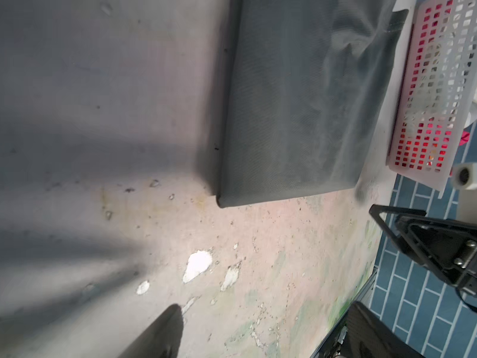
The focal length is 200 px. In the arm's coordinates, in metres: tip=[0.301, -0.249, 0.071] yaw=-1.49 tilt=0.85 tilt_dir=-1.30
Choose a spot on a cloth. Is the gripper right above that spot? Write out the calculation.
Cloth: at (316, 50)
Where the gripper would land: (196, 259)
Gap right in the picture ≈ 0.092 m
Gap up in the picture ≈ 0.124 m
Picture right, in the arm's axes = (cos(yaw), sin(yaw)) = (cos(-1.49), sin(-1.49)) = (0.081, -0.997)
Picture up, in the arm's axes = (-sin(yaw), cos(yaw)) = (0.997, 0.081)
Move = gap right × picture right + gap up × picture up = 0.092 × (0.081, -0.997) + 0.124 × (0.997, 0.081) = (0.131, -0.082) m
Goal = tip + move = (0.301, -0.249) + (0.131, -0.082) = (0.432, -0.331) m
Distance to move = √(0.131² + (-0.082)²) = 0.155 m
Lined up (within 0.02 m)? 0.155 ≥ 0.02, so no
